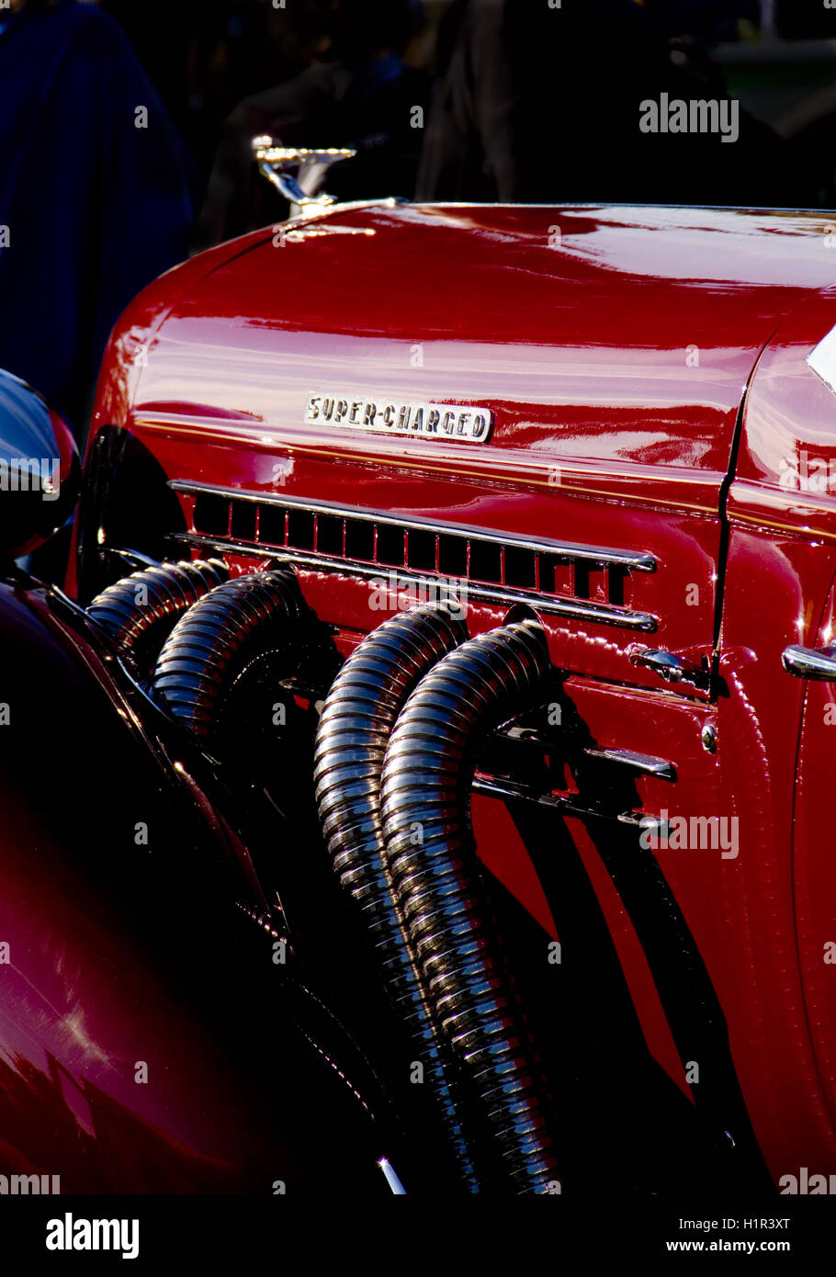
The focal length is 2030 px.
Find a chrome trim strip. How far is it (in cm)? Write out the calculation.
Pixel: (425, 525)
Opposite edges: (169, 483), (655, 563)
Span in pixels = √((655 - 169)² + (563 - 483)²) = 493 px
Real span ≈ 53.5 cm
Distance = focal length × real span / span in pixels = 2030 × 53.5 / 493 = 220.3 cm
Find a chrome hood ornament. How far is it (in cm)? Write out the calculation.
Pixel: (305, 173)
Opposite edges: (253, 147), (336, 199)
Span in pixels = √((336 - 253)² + (199 - 147)²) = 98 px
Real span ≈ 14.2 cm
Distance = focal length × real span / span in pixels = 2030 × 14.2 / 98 = 294.1 cm
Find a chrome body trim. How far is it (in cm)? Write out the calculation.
Pixel: (432, 582)
Opposite edges: (175, 536), (658, 625)
Span in pixels = √((658 - 175)² + (625 - 536)²) = 491 px
Real span ≈ 56.1 cm
Distance = focal length × real span / span in pixels = 2030 × 56.1 / 491 = 231.9 cm
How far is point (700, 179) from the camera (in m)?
3.690
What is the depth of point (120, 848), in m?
2.011
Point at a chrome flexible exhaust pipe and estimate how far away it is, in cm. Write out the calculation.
Pixel: (360, 812)
Opposite edges: (370, 634), (472, 1191)
Span in pixels = √((472 - 370)² + (1191 - 634)²) = 566 px
Real span ≈ 62.0 cm
Distance = focal length × real span / span in pixels = 2030 × 62.0 / 566 = 222.4 cm
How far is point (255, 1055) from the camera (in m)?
1.931
